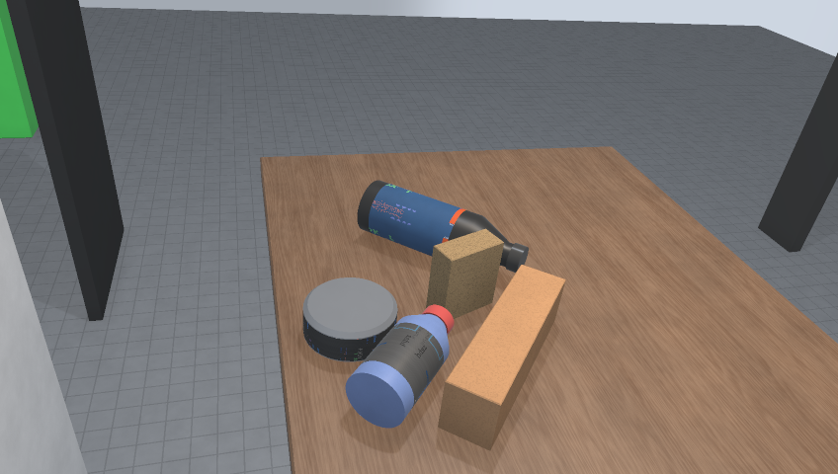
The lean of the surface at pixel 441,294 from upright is 1°.
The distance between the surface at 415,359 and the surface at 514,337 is 9 centimeters.
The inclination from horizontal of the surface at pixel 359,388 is 90°.
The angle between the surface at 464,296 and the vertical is 0°.
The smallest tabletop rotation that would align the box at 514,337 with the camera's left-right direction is 64°.
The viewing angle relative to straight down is 57°.
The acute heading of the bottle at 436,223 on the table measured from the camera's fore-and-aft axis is 65°.
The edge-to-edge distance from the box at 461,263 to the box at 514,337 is 2 centimeters.
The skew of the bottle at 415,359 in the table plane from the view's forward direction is 24°.
